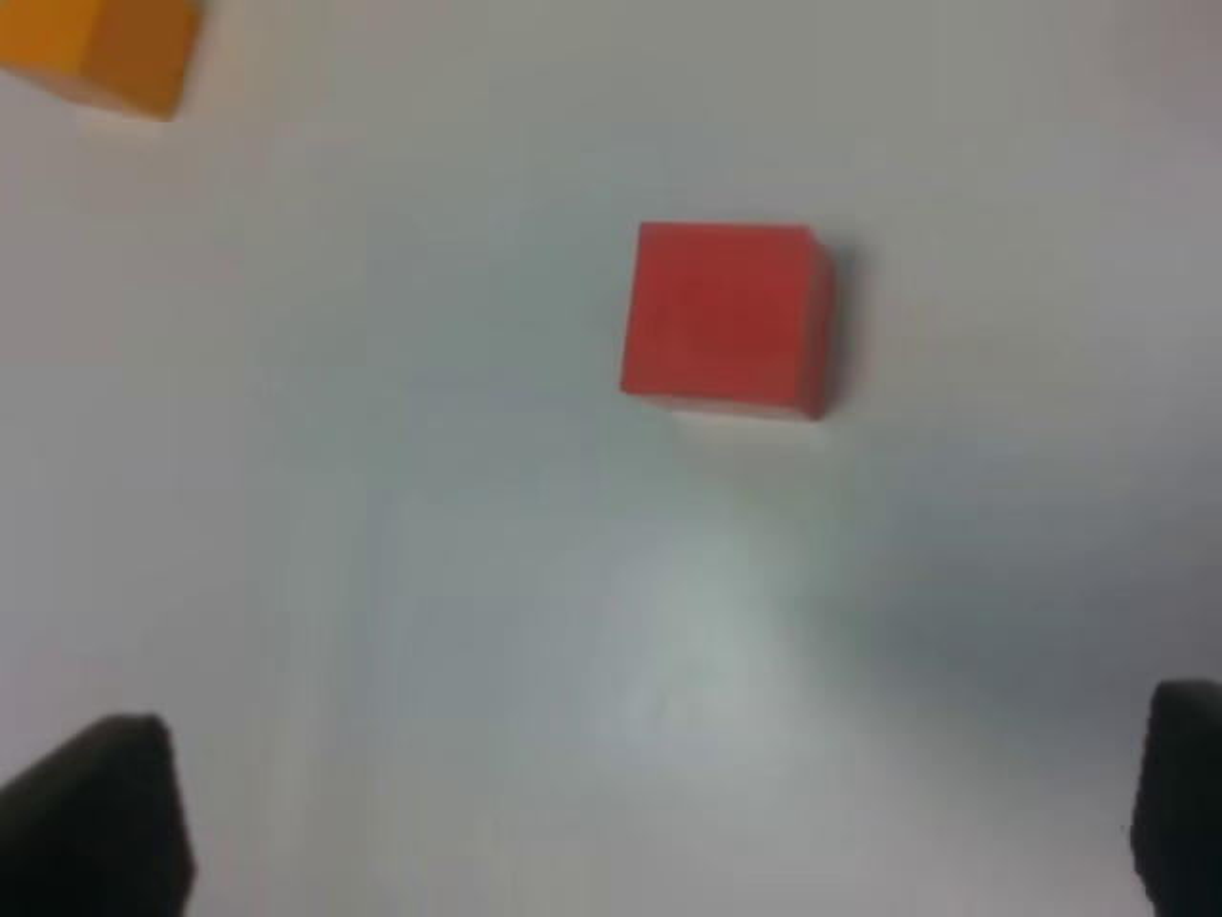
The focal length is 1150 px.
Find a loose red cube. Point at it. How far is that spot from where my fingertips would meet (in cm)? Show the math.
Where the fingertips would meet: at (651, 761), depth ≈ 12.0 cm
Loose red cube: at (728, 316), depth ≈ 25.9 cm
Ahead = object depth − fingertip depth = 25.9 − 12.0 = 13.9 cm
Right of the fingertips ≈ 2.3 cm
Down from the fingertips ≈ -6.4 cm
Distance = √(ahead² + right² + down²) = √(13.9² + 2.3² + (-6.4)²) = 15.5 cm
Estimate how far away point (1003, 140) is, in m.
0.273
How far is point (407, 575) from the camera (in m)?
0.308
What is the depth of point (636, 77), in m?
0.305
